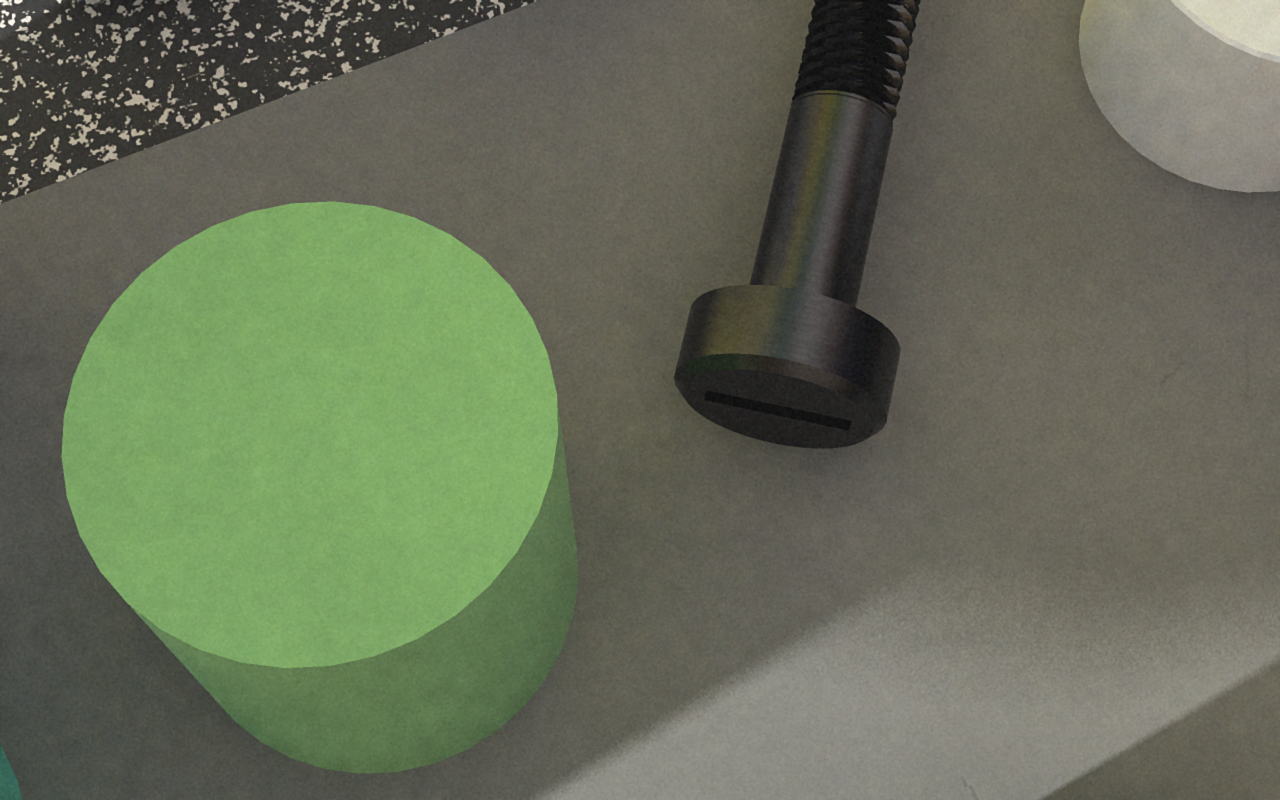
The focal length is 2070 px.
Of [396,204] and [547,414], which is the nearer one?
[547,414]

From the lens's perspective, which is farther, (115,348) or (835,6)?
(835,6)

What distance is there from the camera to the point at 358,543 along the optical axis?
0.234 m

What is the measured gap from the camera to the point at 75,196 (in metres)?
0.319

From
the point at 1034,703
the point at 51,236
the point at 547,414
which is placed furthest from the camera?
the point at 51,236

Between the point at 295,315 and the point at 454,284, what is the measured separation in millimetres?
19

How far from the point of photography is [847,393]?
279mm

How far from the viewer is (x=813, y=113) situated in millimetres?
298

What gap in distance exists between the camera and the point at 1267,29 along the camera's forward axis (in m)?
0.284

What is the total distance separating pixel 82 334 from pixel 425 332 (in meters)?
0.090

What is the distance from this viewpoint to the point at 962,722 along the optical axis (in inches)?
11.37

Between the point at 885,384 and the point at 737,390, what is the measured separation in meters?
0.020

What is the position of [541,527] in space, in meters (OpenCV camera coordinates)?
(-0.011, 0.015, 0.240)

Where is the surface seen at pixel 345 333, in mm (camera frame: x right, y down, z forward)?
(-35, -8, 243)

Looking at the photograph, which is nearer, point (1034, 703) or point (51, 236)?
point (1034, 703)

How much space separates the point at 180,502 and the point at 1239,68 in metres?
0.156

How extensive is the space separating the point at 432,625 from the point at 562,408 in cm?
8.0

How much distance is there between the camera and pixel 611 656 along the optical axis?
0.293 m

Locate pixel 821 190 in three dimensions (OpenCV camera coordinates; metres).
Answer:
(0.026, -0.030, 0.293)

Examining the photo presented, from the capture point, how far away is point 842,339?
27.8 centimetres

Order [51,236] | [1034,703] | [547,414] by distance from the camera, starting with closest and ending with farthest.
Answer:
[547,414] → [1034,703] → [51,236]

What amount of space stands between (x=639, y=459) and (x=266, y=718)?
70 millimetres

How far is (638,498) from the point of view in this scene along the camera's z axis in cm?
30.1
